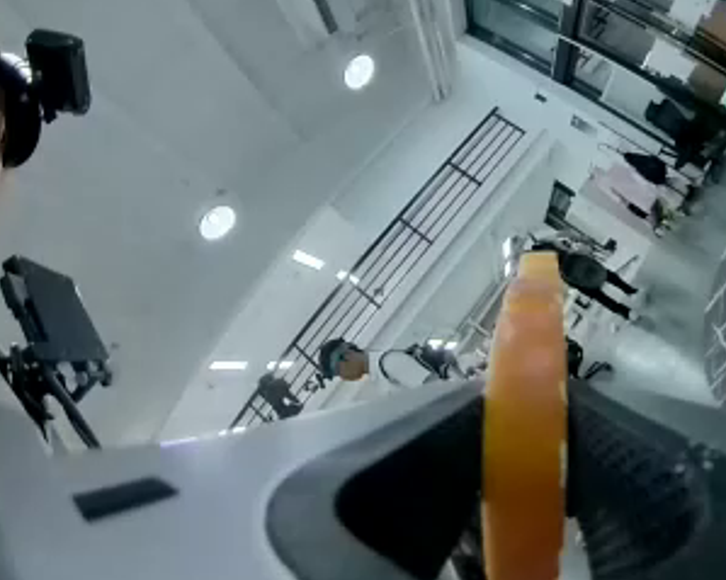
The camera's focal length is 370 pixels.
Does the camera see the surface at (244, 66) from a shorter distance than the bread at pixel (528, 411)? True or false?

False

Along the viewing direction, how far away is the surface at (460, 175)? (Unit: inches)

Approximately 207.2 inches

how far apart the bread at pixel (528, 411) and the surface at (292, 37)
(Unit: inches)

Approximately 202.7 inches

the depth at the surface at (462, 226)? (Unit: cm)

Approximately 507.5 centimeters

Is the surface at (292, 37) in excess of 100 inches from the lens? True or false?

True

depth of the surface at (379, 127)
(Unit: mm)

Approximately 5756 millimeters

